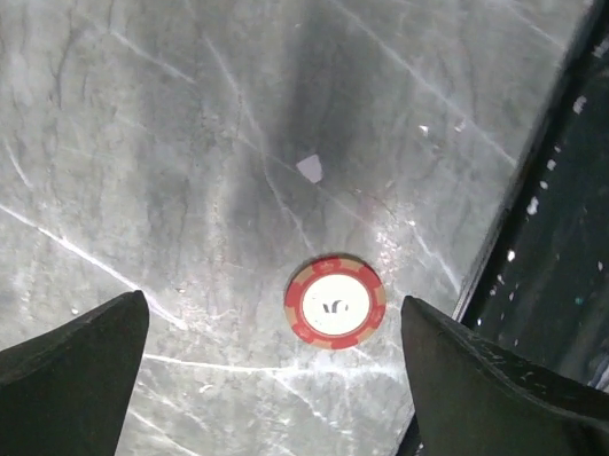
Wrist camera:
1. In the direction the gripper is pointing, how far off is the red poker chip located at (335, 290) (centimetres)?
3 centimetres.
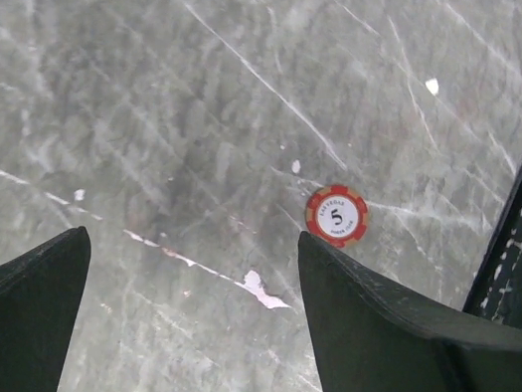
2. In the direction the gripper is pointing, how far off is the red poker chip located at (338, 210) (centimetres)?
8 centimetres.
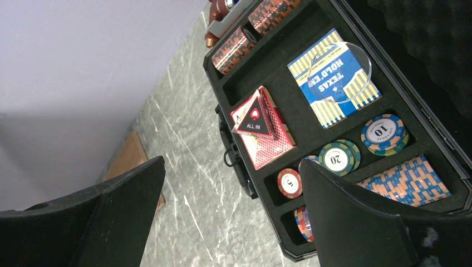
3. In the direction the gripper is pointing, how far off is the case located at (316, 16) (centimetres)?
22 centimetres.
